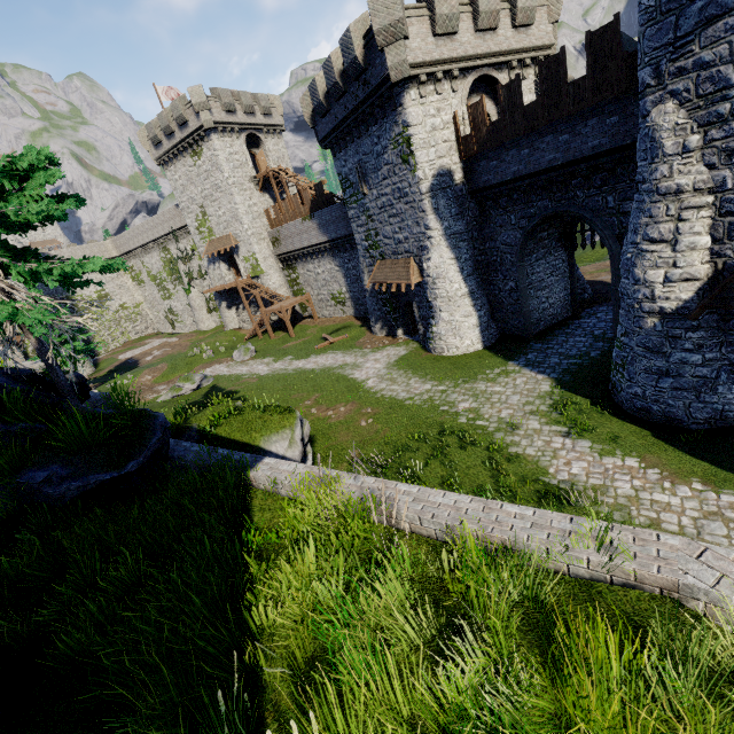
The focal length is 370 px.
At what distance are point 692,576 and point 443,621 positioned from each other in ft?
7.27

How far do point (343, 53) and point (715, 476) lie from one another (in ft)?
75.9

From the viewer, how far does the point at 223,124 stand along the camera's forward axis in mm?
35438

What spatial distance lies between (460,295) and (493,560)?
18125 mm

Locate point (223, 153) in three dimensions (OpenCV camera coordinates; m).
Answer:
(-14.03, -20.85, 35.78)

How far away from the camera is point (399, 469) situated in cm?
1345

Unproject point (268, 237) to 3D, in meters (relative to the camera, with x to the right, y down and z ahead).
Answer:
(-10.74, -14.13, 40.19)

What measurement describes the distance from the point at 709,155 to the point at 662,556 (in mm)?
10865

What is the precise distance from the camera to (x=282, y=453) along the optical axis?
11.4 meters

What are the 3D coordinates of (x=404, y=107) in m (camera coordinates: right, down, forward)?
(1.81, -12.61, 17.81)

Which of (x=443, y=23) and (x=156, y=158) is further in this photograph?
(x=156, y=158)

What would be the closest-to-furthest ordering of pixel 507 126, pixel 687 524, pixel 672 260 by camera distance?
pixel 687 524 < pixel 672 260 < pixel 507 126

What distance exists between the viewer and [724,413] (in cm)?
1095

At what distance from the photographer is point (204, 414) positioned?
13391mm

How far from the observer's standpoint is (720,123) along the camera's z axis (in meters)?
8.83

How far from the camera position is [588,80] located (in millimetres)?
12953

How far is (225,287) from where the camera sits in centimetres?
4062

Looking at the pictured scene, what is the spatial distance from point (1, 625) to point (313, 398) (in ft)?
56.1

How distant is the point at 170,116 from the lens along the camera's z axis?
36000 mm

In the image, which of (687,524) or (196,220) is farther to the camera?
(196,220)

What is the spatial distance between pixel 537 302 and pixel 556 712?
20.9 metres

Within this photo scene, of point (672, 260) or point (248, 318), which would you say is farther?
point (248, 318)

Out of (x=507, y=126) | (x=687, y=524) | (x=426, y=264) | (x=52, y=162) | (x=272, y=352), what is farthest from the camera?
(x=272, y=352)
